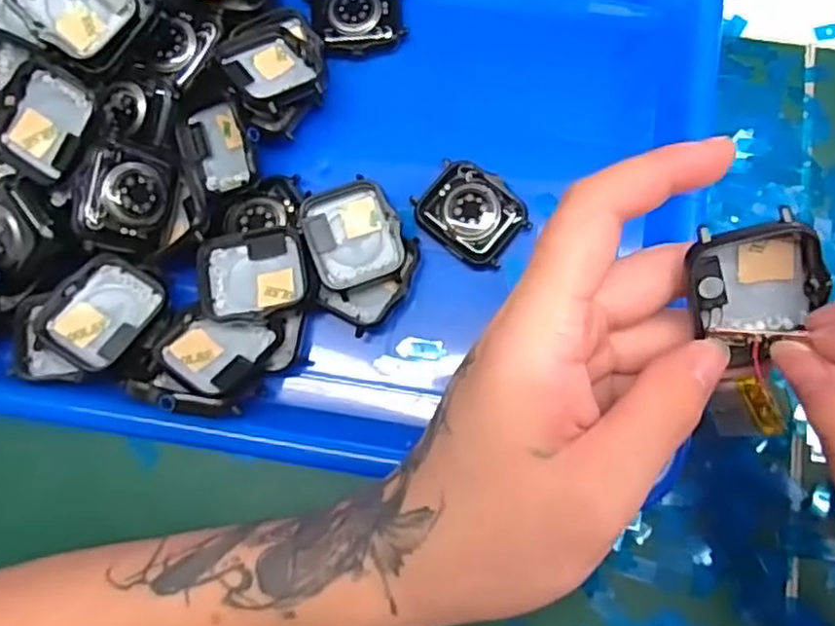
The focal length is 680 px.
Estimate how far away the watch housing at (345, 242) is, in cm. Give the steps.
Edge pixels: (338, 187), (372, 283)
Physical size: about 4.3 cm
Size in the image = sqrt((372 - 338)^2 + (283 - 187)^2) = 102 px
Depth = focal length * physical size / size in the image = 680 * 4.3 / 102 = 28.7 cm
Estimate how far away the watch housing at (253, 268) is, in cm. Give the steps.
Edge pixels: (198, 273), (308, 273)
Physical size: about 4.6 cm
Size in the image = 308 - 198 = 110 px
Depth = focal length * physical size / size in the image = 680 * 4.6 / 110 = 28.4 cm
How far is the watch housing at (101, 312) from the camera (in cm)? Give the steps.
Edge pixels: (137, 267), (60, 354)
Physical size: about 4.7 cm
Size in the image = sqrt((137 - 60)^2 + (354 - 267)^2) = 116 px
Depth = focal length * physical size / size in the image = 680 * 4.7 / 116 = 27.6 cm
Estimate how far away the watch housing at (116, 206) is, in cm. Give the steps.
Edge pixels: (123, 143), (123, 254)
Physical size: about 4.5 cm
Size in the image = 254 - 143 = 111 px
Depth = focal length * physical size / size in the image = 680 * 4.5 / 111 = 27.6 cm
